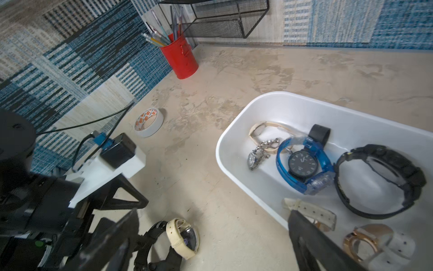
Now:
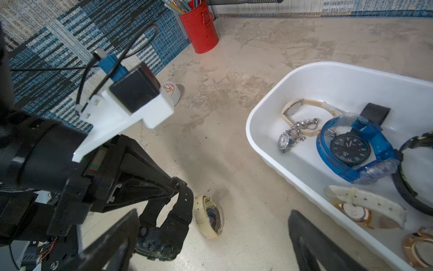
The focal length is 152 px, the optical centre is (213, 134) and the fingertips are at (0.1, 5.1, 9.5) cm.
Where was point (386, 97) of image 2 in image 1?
[327, 120]
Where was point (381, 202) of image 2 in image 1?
[315, 209]
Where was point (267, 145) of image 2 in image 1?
[237, 165]
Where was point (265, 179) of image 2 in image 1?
[237, 195]
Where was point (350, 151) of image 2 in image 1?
[303, 166]
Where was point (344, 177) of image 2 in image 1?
[297, 189]
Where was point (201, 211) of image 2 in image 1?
[175, 233]
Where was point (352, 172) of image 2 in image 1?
[301, 185]
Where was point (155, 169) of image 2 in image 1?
[138, 197]
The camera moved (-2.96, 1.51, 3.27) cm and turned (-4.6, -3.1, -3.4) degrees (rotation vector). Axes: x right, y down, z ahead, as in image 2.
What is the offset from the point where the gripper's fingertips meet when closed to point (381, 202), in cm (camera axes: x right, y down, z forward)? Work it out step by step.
Match in image 1: (315, 209)
Lens distortion: small
Without the rotation = (315, 209) rotated by (4.6, 3.1, 3.4) degrees = (319, 203)
Shift in x = 319 - 381 = -62 px
Pixels from centre = 319 - 213 = 106 px
Depth = (focal length * move right - pixels from centre * move ahead) / shift = (152 * (-2.96) - 106 * 3.27) / (-62) = (-449.92 - 346.62) / (-62) = -796.54 / (-62) = 12.8 cm
Right of the camera: about 14.2 cm
Down from the camera: about 5.4 cm
From the fingertips = (right, down, depth) - fingertips = (14.2, 5.4, 12.8) - (0.1, 5.1, 9.5) = (14.1, 0.3, 3.3) cm
Between the fingers? no
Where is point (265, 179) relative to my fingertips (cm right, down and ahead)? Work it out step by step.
Match in image 1: (237, 195)
Lens distortion: small
Without the rotation = (237, 195) rotated by (4.6, 3.1, 3.4) degrees = (241, 183)
Shift in x = 241 - 265 = -24 px
Pixels from centre = 241 - 213 = 28 px
Depth = (focal length * move right - pixels from centre * move ahead) / shift = (152 * (-2.96) - 28 * 3.27) / (-24) = (-449.92 - 91.56) / (-24) = -541.48 / (-24) = 22.6 cm
Right of the camera: about 7.7 cm
Down from the camera: about 6.2 cm
From the fingertips = (right, down, depth) - fingertips = (7.7, 6.2, 22.6) - (0.1, 5.1, 9.5) = (7.6, 1.1, 13.1) cm
Between the fingers? no
